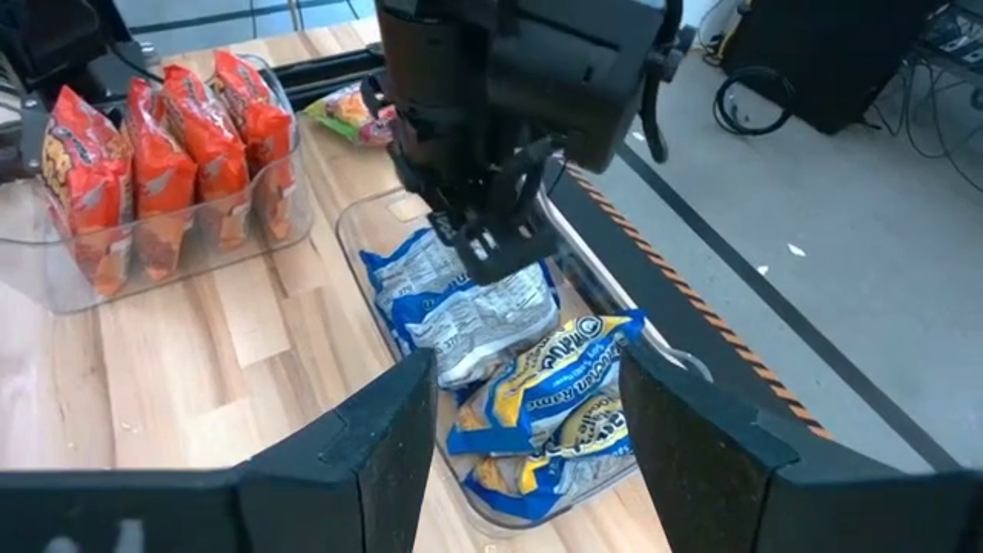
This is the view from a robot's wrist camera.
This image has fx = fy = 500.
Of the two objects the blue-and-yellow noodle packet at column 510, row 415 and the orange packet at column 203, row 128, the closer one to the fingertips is the blue-and-yellow noodle packet.
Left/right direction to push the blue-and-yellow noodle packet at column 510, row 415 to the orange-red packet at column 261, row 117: left.
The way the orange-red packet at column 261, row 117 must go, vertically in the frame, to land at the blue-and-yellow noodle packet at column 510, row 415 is down.
